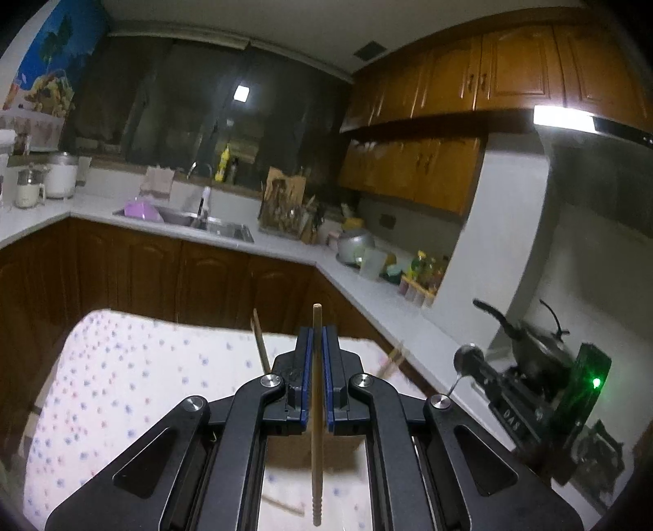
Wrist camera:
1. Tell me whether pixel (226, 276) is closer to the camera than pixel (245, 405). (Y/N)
N.
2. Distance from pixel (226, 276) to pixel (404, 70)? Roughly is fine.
1.61 metres.
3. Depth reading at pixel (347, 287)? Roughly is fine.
1.10 metres.
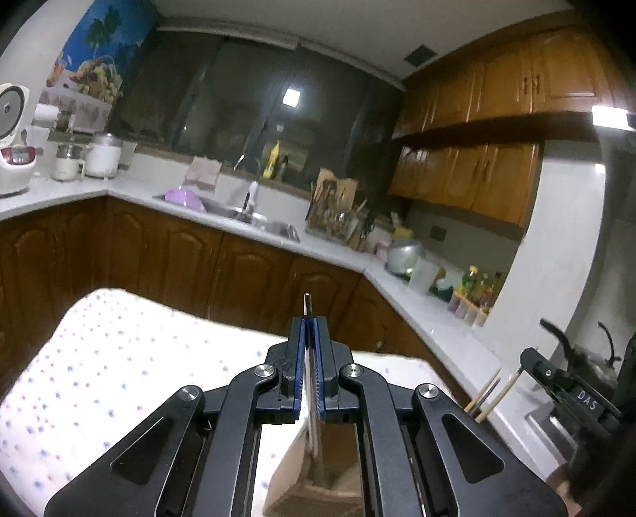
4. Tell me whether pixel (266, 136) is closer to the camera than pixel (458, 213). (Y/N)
N.
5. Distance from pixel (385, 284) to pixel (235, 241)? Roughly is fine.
0.72 metres.
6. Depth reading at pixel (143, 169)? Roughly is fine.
1.40 metres.
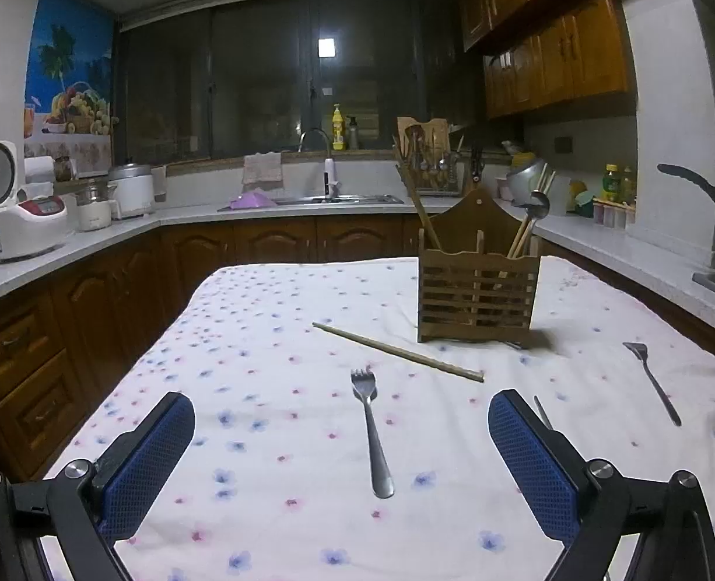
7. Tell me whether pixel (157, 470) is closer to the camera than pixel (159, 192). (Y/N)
Y.
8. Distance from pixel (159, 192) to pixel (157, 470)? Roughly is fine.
2.21 metres.
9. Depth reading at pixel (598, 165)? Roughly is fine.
1.30 metres.
